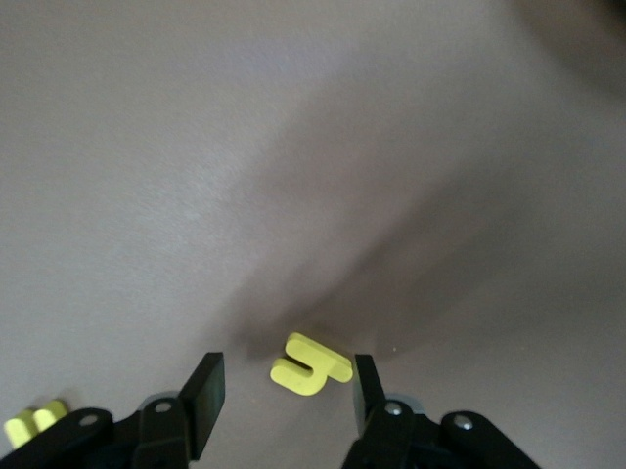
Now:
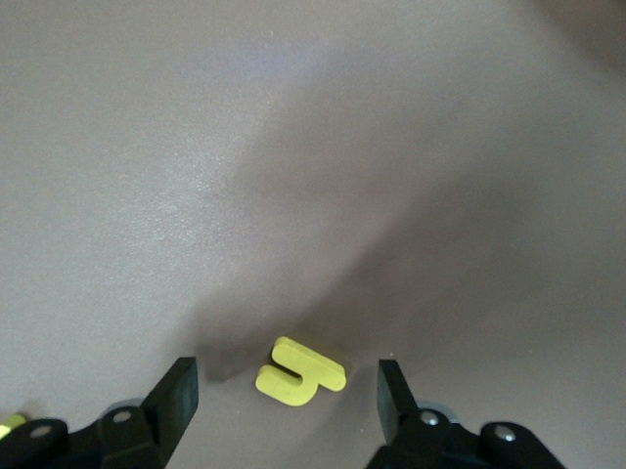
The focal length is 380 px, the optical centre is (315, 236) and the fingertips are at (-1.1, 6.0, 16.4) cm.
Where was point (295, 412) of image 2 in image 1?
[307, 401]
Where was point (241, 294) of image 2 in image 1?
[257, 294]
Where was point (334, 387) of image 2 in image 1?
[341, 378]
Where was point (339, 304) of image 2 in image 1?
[346, 303]
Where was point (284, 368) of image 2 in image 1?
[296, 361]
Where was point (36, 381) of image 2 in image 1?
[72, 370]
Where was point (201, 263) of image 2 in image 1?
[221, 265]
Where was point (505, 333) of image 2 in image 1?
[498, 330]
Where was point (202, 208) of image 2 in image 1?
[223, 216]
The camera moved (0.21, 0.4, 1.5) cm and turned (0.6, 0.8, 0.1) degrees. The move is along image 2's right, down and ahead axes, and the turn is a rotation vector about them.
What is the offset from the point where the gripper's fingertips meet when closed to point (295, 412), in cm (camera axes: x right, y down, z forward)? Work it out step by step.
Same point in image 1: (307, 401)
Lens distortion: small
Without the rotation = (307, 401) rotated by (-0.6, -0.8, -0.1) degrees = (302, 406)
Disparity in x = 302 − 295 = 7 px, too small to triangulate
Depth by eye ≈ 16.7 cm
Right of the camera = (x − centre x) × depth / focal length = (295 − 315) × 16.7 / 380 = -0.9 cm
Down from the camera = (y − centre y) × depth / focal length = (412 − 236) × 16.7 / 380 = 7.7 cm
Offset = (right, down, depth) − fingertips = (-0.9, 7.7, 16.7) − (-1.1, 6.0, 16.4) = (0.2, 1.7, 0.3) cm
Between the fingers? no
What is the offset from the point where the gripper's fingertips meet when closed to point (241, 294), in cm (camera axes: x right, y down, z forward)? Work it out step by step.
Same point in image 1: (257, 294)
Lens distortion: small
Without the rotation = (257, 294) rotated by (-0.6, -0.8, -0.1) degrees = (252, 298)
Disparity in x = 252 − 241 = 11 px
Pixels from centre = 252 − 315 = -63 px
Depth = (focal length × move right − pixels from centre × move ahead) / disparity = (380 × 0.21 − (-63) × 1.5) / 11 = (79.8 − (-94.5)) / 11 = 174.3 / 11 = 15.8 cm
Right of the camera = (x − centre x) × depth / focal length = (241 − 315) × 15.8 / 380 = -3.1 cm
Down from the camera = (y − centre y) × depth / focal length = (294 − 236) × 15.8 / 380 = 2.4 cm
Offset = (right, down, depth) − fingertips = (-3.1, 2.4, 15.8) − (-1.1, 6.0, 16.4) = (-2.0, -3.6, -0.6) cm
Between the fingers? no
